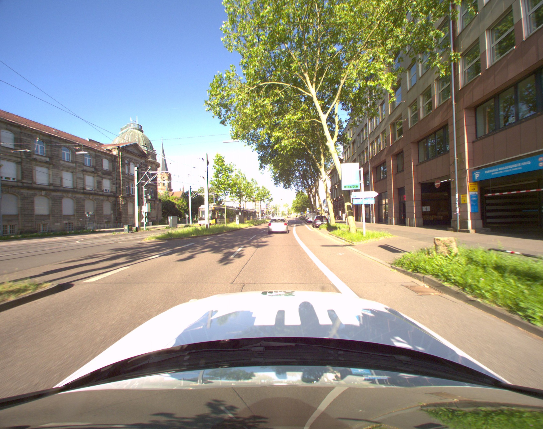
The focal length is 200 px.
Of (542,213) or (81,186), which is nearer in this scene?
(542,213)

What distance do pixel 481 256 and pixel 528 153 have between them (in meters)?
8.10

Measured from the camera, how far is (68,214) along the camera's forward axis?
34632mm

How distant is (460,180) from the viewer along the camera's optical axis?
12428 millimetres

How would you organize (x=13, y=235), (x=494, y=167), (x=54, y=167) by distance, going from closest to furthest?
(x=494, y=167) → (x=13, y=235) → (x=54, y=167)

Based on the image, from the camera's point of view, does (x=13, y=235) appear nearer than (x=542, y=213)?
No

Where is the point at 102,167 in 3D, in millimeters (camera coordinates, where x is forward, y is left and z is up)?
(41250, 35095, 9222)

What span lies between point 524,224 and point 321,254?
1779 centimetres

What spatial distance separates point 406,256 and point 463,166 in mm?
10961

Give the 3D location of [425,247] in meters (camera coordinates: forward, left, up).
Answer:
(6.13, -4.52, -1.00)

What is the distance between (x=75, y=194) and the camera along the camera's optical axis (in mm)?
35734

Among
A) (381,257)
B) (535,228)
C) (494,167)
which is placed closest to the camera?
(381,257)

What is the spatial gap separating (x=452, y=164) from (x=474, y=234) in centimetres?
467

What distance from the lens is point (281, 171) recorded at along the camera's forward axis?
3266 cm

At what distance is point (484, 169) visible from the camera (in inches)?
438

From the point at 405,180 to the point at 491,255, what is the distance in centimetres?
1716

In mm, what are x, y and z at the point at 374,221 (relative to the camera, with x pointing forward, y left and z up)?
(26804, -13080, -1018)

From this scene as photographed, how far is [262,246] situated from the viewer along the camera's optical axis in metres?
10.1

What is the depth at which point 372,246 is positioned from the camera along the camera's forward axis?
30.4ft

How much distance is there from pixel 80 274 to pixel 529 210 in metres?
23.6

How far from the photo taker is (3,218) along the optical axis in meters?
22.7

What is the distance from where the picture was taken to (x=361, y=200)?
3244 cm
